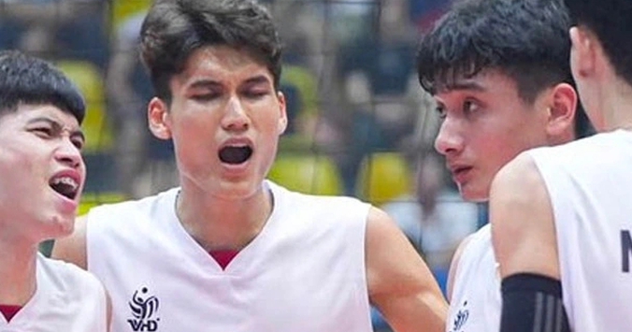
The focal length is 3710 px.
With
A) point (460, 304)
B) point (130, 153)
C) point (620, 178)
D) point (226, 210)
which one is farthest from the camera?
point (130, 153)

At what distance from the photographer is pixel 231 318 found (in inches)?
271

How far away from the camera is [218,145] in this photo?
671 cm

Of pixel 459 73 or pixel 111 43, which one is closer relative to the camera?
pixel 459 73

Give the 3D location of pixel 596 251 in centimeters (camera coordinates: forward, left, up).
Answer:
(477, -36, -11)

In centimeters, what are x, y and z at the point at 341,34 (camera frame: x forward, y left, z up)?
(970, -7, 34)

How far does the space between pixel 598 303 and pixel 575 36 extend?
0.44 metres

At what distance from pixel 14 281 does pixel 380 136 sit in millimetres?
2748

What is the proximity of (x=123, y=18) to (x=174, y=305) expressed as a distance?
2.86 meters

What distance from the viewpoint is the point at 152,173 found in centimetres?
939

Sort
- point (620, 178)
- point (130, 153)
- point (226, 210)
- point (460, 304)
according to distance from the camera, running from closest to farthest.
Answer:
point (620, 178)
point (460, 304)
point (226, 210)
point (130, 153)

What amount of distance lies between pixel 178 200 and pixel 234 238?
0.16m

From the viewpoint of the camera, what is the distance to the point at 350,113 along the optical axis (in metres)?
9.48

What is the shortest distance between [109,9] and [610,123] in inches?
190

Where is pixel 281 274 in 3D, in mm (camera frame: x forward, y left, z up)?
(6946, 64, -203)

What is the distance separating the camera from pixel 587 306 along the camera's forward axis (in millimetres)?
4744

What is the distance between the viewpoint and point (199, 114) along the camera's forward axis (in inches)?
266

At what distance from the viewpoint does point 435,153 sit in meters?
9.52

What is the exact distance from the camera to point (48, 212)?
21.9ft

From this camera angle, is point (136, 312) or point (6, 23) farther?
point (6, 23)

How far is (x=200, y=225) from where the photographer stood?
7.02 metres

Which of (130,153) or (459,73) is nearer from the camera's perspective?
(459,73)

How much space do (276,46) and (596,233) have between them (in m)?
2.15
